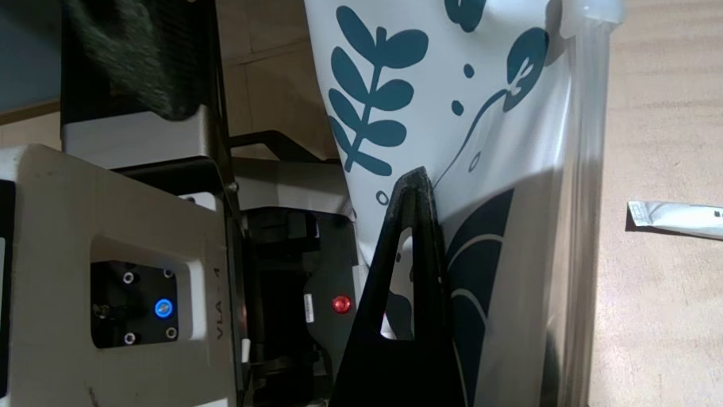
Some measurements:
(1) Guess how far the printed panel at (436, 35) is from the lens. I need it in m. No need to be exact. Just the number.
Solution: 0.10
(2) Guess how far the small white tube at (721, 224) is from the lens. I need it in m. No need to be exact. Just the number.
Solution: 0.21
(3) Guess how far point (655, 27) is from the lens. I need it in m. No need to be exact. Just the number.
Solution: 0.24
(4) Guess how far point (182, 247) is from the lens. I need it in m. No need to be exact. Just the number.
Solution: 0.39
(5) Guess how far point (511, 203) is from the lens. I need it in m. No need to be exact. Just the number.
Solution: 0.07
(6) Guess how far point (177, 367) is from the lens. I need it in m. No need to be exact. Just the number.
Solution: 0.36
